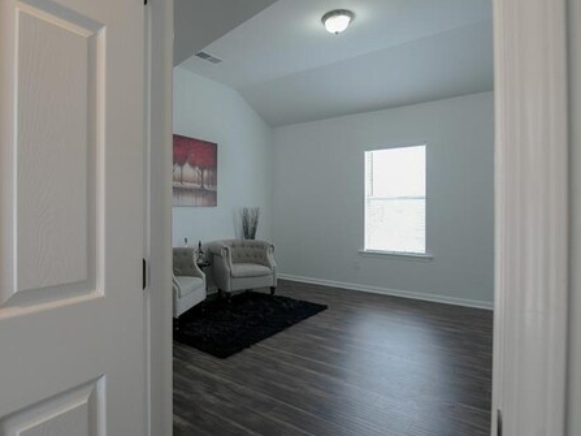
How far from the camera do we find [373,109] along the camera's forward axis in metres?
5.44

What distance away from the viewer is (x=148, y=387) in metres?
0.92

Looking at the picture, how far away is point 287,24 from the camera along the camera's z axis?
11.3ft

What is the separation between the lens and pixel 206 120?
489 centimetres

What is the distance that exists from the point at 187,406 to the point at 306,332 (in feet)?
5.56

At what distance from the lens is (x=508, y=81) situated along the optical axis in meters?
0.54

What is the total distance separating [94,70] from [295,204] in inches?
212

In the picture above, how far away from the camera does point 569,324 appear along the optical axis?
529 mm

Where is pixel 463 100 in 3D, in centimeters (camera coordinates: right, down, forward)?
(223, -156, 490)

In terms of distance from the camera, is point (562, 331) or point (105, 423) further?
point (105, 423)

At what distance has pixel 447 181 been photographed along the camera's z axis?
16.5 feet

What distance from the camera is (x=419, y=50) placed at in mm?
4143

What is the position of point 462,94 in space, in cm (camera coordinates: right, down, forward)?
(220, -163, 486)

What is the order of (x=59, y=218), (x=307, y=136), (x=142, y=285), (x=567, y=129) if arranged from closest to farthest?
(x=567, y=129)
(x=59, y=218)
(x=142, y=285)
(x=307, y=136)

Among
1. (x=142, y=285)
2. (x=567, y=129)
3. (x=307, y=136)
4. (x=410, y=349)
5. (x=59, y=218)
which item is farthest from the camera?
(x=307, y=136)

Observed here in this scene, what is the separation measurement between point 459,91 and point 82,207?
511cm

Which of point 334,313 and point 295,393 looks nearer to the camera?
point 295,393

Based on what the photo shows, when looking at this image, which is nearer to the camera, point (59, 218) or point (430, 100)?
point (59, 218)

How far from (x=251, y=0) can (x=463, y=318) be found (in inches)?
161

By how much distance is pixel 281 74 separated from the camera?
4930 millimetres

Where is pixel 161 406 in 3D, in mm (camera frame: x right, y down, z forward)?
(-387, 559, 989)

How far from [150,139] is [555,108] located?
33.3 inches

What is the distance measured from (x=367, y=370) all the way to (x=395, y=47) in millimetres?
3486
